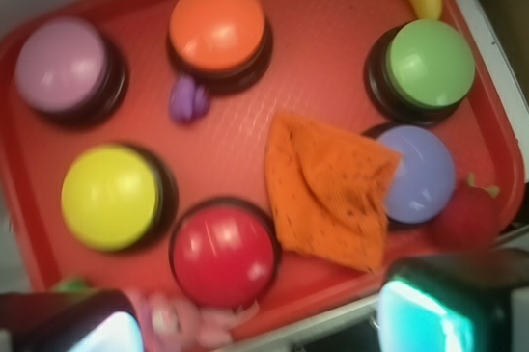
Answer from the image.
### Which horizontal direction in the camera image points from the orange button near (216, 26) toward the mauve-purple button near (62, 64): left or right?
left

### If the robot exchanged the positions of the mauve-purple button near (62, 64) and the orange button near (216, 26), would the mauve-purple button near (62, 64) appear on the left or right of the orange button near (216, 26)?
right

